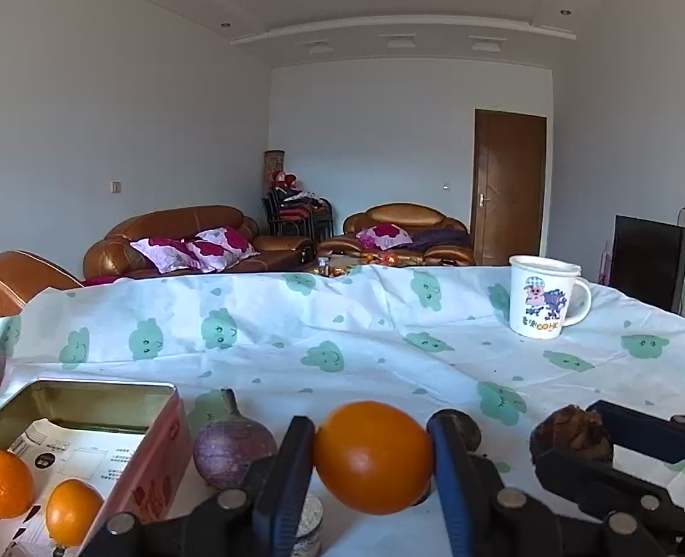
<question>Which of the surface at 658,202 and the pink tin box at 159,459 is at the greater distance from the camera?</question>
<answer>surface at 658,202</answer>
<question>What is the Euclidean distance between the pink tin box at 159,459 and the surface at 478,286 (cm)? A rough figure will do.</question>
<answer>49</answer>
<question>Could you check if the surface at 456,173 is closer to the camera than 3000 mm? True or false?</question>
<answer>false</answer>
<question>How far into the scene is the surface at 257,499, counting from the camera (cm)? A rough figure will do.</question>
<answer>7</answer>
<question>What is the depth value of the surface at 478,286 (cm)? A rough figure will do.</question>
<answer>55</answer>
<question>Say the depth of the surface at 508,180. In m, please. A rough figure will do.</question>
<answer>4.09</answer>
